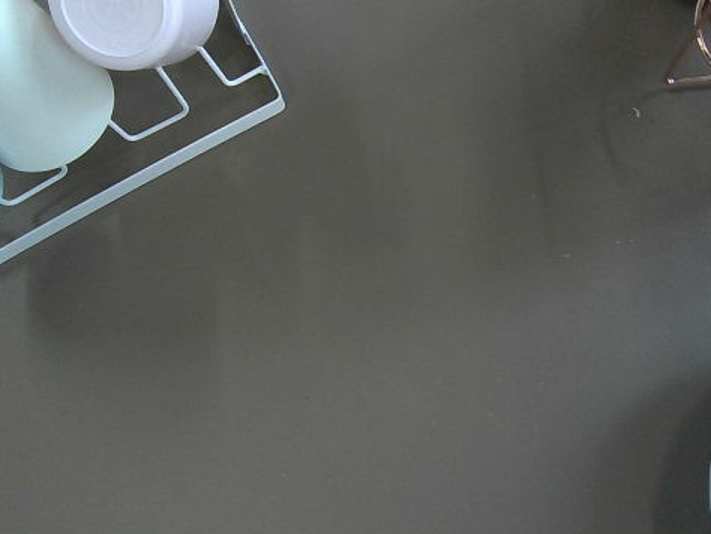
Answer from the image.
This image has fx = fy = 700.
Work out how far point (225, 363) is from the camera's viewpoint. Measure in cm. 42.3 centimetres or so.
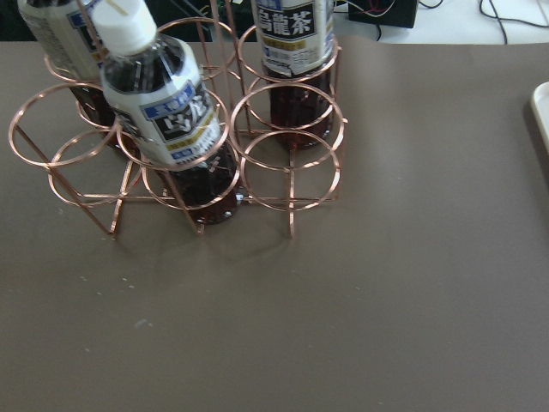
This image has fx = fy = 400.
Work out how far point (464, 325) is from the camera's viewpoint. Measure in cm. 33.3 centimetres or so.
